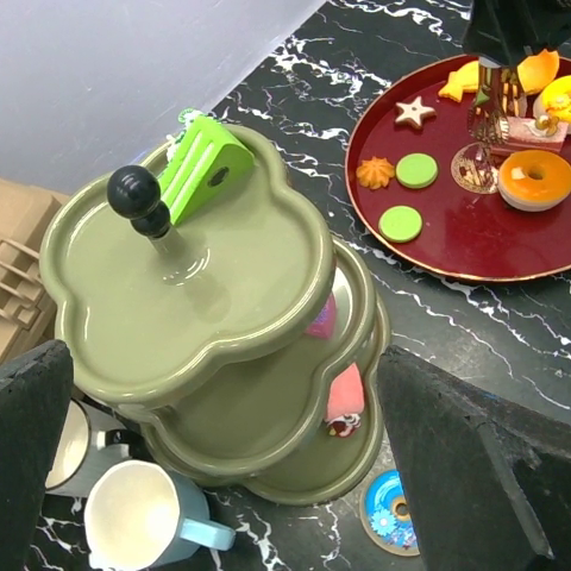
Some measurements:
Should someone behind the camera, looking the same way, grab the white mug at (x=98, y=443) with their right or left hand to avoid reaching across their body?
left
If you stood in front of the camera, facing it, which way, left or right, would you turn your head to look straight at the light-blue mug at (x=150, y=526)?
right
